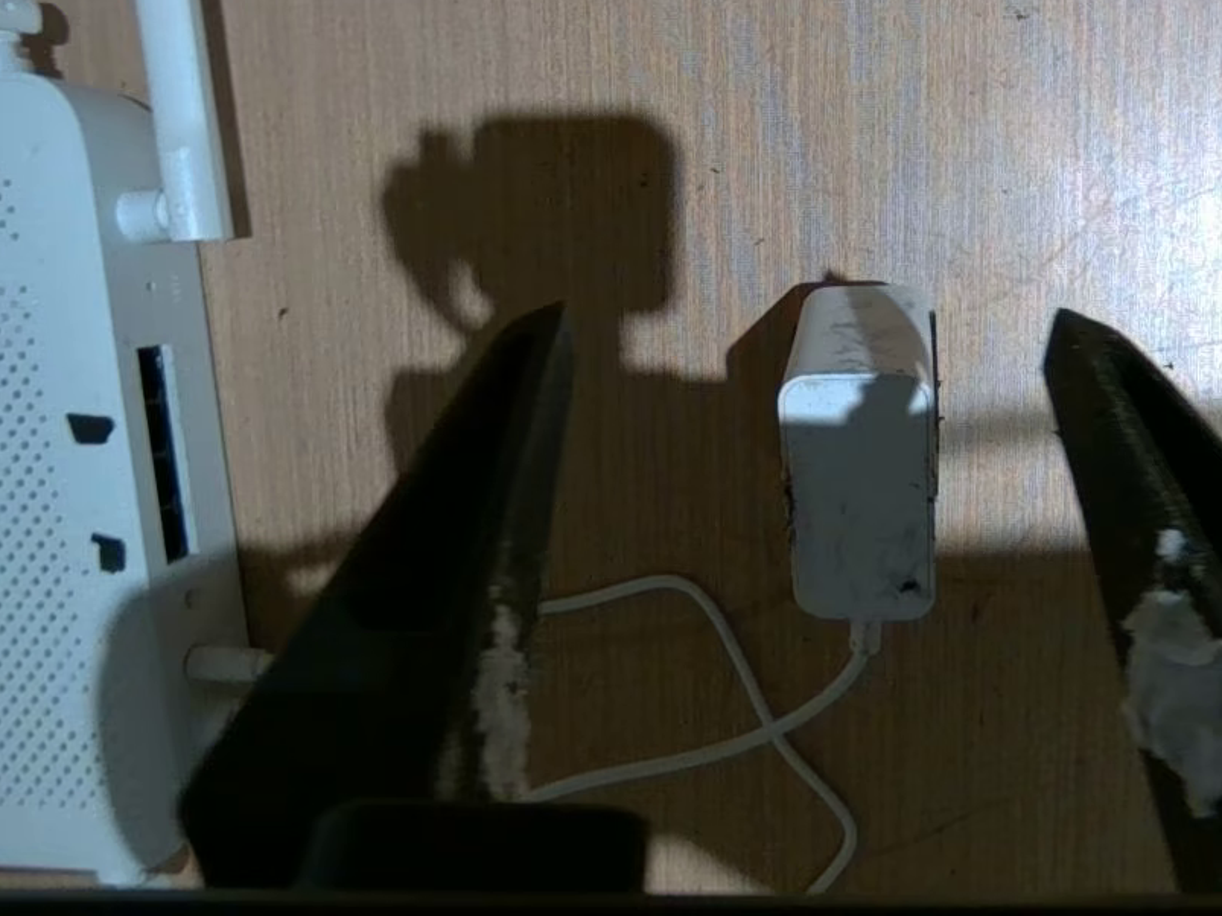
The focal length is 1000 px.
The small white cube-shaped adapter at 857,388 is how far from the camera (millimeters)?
173 mm

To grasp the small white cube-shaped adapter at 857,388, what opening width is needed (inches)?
1.1 in

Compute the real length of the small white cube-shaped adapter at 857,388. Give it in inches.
2.7 in

